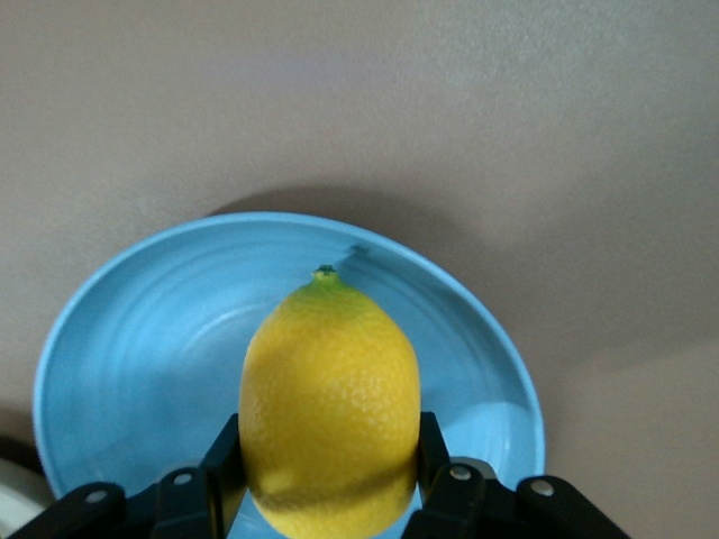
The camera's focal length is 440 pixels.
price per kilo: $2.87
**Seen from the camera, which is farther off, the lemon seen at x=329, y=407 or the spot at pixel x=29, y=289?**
the spot at pixel x=29, y=289

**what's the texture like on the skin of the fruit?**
dimpled and slightly bumpy

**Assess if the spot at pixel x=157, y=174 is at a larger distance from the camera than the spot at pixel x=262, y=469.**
yes

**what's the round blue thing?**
it's a blue plate.

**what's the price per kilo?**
the price is $2.87 per kilo.

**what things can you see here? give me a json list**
["lemon", "blue plate", "black gripper fingers", "grey-beige surface", "pale object at the lower left edge"]

